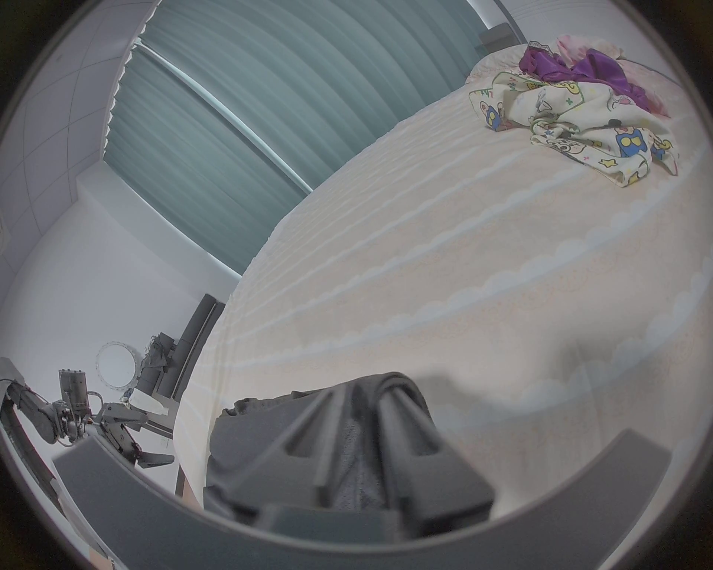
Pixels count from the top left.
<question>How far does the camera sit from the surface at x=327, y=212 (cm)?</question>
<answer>53.1 cm.</answer>
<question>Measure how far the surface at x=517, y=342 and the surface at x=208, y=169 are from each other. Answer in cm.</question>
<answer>209.7 cm.</answer>
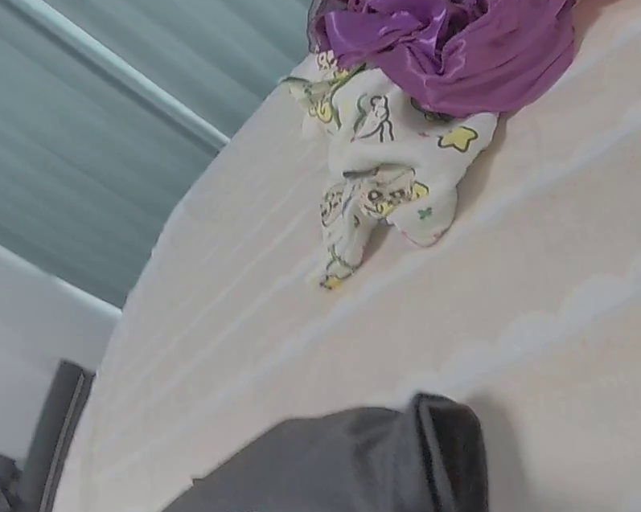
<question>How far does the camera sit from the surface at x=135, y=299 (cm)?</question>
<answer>127.5 cm.</answer>
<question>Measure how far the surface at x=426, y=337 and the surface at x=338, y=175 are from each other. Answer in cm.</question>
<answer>15.6 cm.</answer>
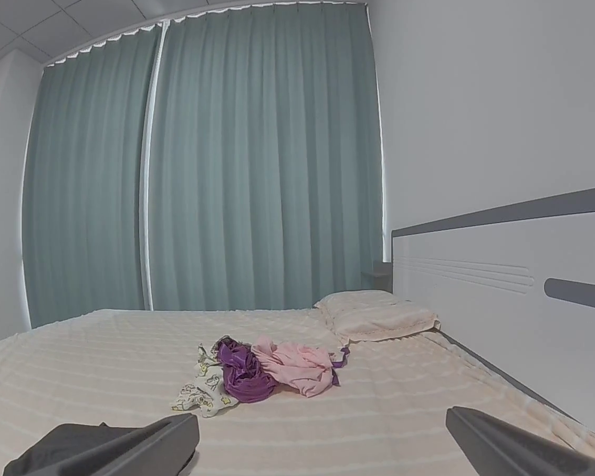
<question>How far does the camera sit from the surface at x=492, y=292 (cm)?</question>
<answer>62.3 cm.</answer>
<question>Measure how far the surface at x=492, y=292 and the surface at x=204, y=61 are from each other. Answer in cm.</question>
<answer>249.5 cm.</answer>
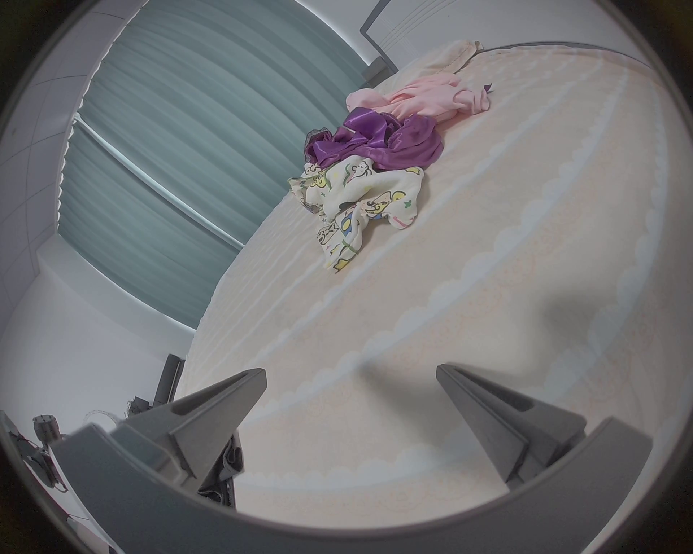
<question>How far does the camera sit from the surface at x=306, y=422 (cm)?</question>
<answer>13.1 cm.</answer>
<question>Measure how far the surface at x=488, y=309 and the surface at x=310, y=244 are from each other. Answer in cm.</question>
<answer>27.7 cm.</answer>
